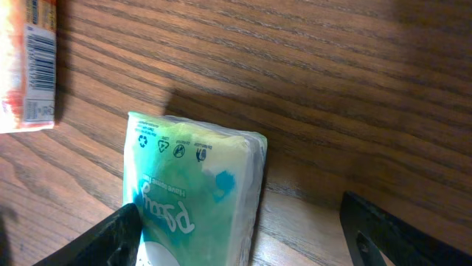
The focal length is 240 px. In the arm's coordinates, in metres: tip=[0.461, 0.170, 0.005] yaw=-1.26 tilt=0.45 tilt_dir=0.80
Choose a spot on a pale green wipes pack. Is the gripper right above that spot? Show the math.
Pale green wipes pack: at (192, 180)
Where the gripper would land: (233, 219)
Error right in the image ≈ -0.011 m
Error up in the image ≈ 0.019 m
Image right, in the arm's axes = (cos(yaw), sin(yaw)) = (cos(-1.26), sin(-1.26)) = (0.306, -0.952)
Image up, in the arm's axes = (-sin(yaw), cos(yaw)) = (0.952, 0.306)
Move = error right × image right + error up × image up = -0.011 × (0.306, -0.952) + 0.019 × (0.952, 0.306) = (0.015, 0.016) m
New position = tip + move = (0.461, 0.170) + (0.015, 0.016) = (0.476, 0.186) m
Distance to move = √(0.015² + 0.016²) = 0.022 m
Lined up (within 0.02 m)? 0.022 ≥ 0.02, so no
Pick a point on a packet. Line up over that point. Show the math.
Packet: at (26, 15)
Where the gripper would land: (233, 219)
Error right in the image ≈ -0.092 m
Error up in the image ≈ 0.085 m
Image right, in the arm's axes = (cos(yaw), sin(yaw)) = (cos(-1.26), sin(-1.26)) = (0.306, -0.952)
Image up, in the arm's axes = (-sin(yaw), cos(yaw)) = (0.952, 0.306)
Move = error right × image right + error up × image up = -0.092 × (0.306, -0.952) + 0.085 × (0.952, 0.306) = (0.053, 0.114) m
New position = tip + move = (0.461, 0.170) + (0.053, 0.114) = (0.514, 0.284) m
Distance to move = √(0.053² + 0.114²) = 0.126 m
Lined up before the move (within 0.02 m)? 0.126 ≥ 0.02, so no
